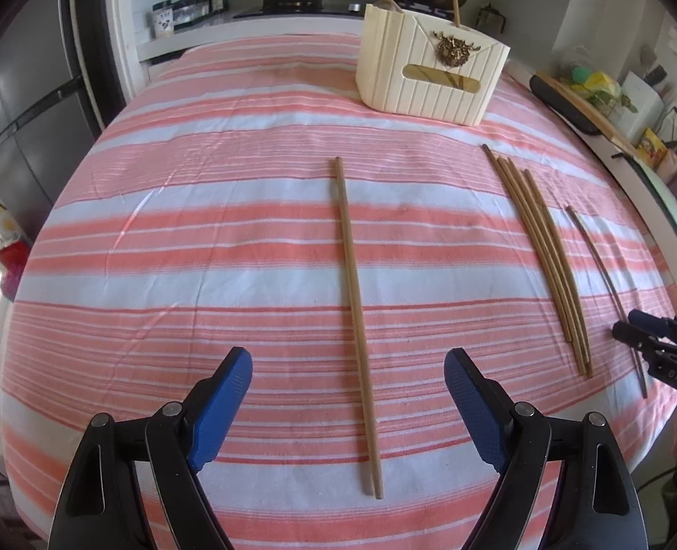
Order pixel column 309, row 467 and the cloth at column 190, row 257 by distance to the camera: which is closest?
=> Pixel column 309, row 467.
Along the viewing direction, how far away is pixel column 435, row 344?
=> 14.8 centimetres.
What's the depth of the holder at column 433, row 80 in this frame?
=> 24.4 centimetres.
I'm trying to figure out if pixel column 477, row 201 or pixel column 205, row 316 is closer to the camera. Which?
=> Pixel column 205, row 316.
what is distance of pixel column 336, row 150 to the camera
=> 23.0 centimetres.
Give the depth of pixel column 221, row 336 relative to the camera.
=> 14.0 centimetres.
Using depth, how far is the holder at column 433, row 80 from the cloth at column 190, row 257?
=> 29.7 centimetres.
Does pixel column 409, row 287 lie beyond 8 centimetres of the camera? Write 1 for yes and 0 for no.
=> 1
